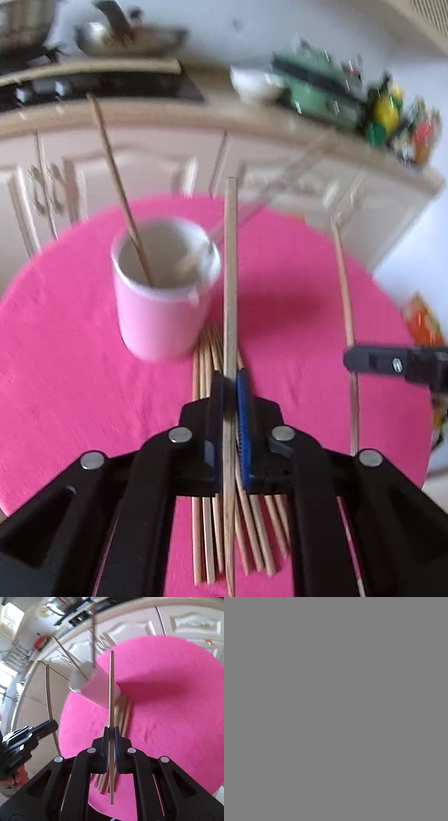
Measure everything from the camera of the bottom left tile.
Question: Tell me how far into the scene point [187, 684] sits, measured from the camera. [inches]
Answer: About 7.6 inches from the camera.

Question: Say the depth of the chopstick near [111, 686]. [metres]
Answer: Estimated at 0.135 metres.

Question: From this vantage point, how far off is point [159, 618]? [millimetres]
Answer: Point [159, 618] sits about 317 millimetres away.

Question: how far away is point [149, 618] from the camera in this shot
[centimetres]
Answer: Roughly 33.9 centimetres.

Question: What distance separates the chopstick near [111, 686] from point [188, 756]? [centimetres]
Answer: Roughly 19.2 centimetres in a straight line.

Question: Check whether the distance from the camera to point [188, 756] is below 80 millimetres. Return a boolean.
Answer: false

